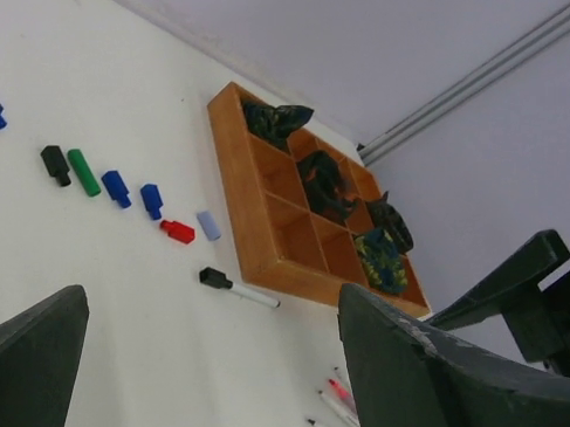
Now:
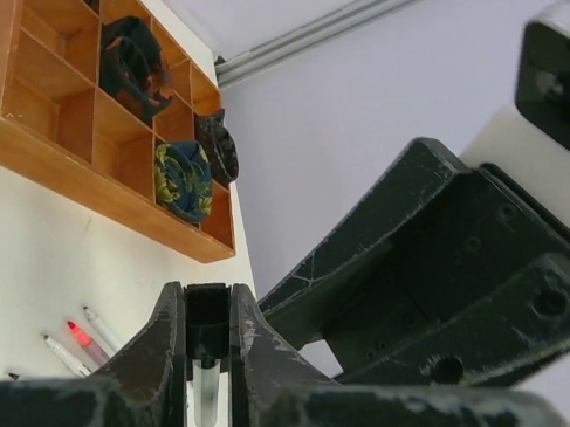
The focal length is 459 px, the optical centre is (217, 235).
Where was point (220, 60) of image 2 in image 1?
[360, 146]
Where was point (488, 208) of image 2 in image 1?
moved
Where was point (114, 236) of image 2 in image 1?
hidden
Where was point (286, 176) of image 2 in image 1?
[450, 233]
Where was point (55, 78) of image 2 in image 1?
[283, 213]
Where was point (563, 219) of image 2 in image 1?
out of view
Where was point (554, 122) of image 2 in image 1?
moved
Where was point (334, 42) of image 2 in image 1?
[463, 106]
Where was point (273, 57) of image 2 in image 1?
[408, 133]
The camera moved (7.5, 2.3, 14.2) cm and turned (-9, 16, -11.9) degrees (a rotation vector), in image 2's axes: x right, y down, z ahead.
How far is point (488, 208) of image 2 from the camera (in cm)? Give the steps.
Same point in image 1: it moved, so can't triangulate
Estimated depth ≈ 14.5 cm
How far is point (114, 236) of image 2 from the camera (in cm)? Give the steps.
Same point in image 1: hidden, so can't triangulate
Estimated depth ≈ 44.6 cm
